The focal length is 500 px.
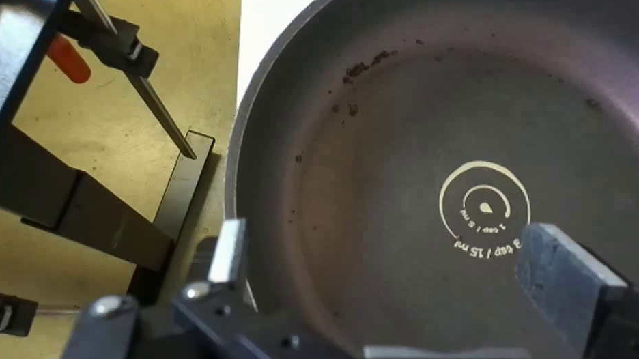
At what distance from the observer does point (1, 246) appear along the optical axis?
1291mm

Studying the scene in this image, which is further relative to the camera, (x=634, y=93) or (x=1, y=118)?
(x=634, y=93)

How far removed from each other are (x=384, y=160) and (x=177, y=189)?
1018 mm

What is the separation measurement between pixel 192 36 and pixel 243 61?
1113 mm

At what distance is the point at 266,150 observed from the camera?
29.9 centimetres

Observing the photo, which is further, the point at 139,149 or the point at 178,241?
the point at 139,149

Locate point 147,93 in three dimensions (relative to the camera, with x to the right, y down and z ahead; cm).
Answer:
(-14.5, -7.3, 41.3)

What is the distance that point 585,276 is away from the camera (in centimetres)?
13.4

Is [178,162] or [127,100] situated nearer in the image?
[178,162]

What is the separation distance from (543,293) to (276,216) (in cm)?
17.9

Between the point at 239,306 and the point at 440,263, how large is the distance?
233 millimetres

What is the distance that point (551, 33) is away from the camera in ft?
1.101

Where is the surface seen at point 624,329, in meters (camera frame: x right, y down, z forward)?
(0.059, 0.029, 0.102)

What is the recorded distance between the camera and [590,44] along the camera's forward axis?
1.099 ft

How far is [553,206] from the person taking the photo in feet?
1.099

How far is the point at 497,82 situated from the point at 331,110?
0.115 m

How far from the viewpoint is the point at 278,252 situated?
0.975 ft

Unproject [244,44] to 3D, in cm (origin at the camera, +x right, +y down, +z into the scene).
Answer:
(-5.3, -9.6, 35.3)

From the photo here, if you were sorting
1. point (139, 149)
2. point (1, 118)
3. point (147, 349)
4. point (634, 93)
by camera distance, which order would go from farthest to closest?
point (139, 149) > point (634, 93) > point (1, 118) > point (147, 349)

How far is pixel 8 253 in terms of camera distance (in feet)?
4.221

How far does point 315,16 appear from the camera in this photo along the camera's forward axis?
288mm

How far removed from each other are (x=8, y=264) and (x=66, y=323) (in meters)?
0.230

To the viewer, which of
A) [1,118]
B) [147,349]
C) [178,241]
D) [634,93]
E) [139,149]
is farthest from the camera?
[139,149]
